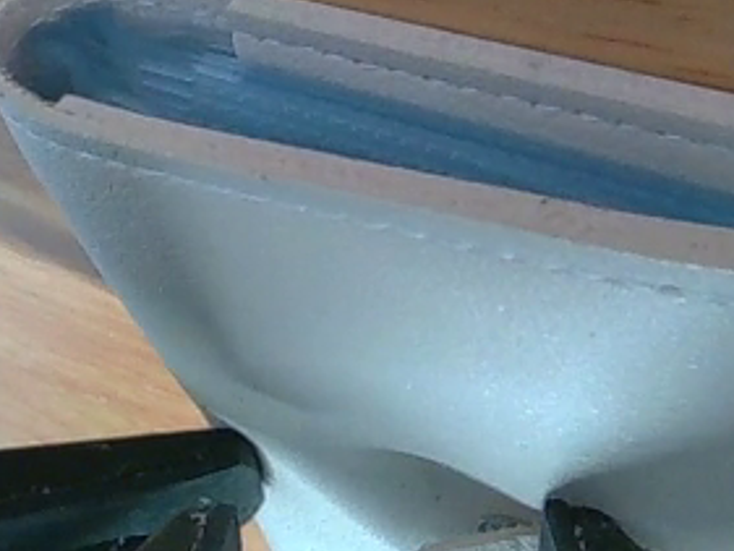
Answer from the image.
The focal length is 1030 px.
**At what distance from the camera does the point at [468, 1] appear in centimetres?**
~7.2 cm

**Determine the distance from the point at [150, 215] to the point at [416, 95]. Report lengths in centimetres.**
~2.5 cm

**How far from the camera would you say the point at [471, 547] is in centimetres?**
~9.9 cm

